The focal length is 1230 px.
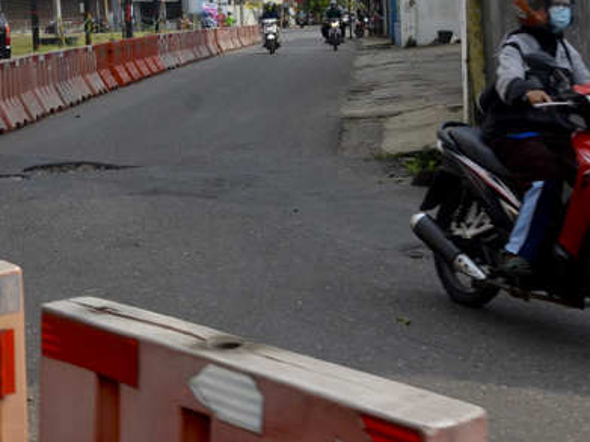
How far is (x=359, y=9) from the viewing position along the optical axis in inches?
2669

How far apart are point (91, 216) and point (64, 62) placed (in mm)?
12301

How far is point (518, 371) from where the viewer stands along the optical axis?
5.54 metres

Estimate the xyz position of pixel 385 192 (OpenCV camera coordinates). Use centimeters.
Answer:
(77, -25, 1064)

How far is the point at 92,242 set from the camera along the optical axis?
8424mm

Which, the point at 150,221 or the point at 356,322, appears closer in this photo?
the point at 356,322

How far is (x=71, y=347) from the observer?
110 inches

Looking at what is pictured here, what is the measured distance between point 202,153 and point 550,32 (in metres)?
7.69

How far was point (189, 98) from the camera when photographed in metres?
21.1

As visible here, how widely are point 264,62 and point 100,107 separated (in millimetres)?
14535

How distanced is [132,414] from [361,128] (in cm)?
1311

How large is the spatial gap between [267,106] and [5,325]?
1638cm

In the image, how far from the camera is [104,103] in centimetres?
2114

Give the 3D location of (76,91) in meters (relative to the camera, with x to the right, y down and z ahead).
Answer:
(-3.87, -2.29, 21.53)

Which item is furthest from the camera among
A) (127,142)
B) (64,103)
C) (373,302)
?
(64,103)

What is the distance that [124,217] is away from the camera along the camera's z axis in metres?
9.40

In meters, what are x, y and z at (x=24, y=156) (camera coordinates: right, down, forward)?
(-3.00, -0.72, 13.53)

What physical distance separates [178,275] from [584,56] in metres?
3.10

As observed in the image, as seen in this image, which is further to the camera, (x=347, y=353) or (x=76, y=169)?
(x=76, y=169)

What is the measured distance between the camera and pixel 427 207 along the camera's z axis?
6950 millimetres

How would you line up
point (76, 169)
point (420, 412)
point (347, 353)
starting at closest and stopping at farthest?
point (420, 412) → point (347, 353) → point (76, 169)

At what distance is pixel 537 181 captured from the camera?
5.93m

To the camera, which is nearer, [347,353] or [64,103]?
[347,353]
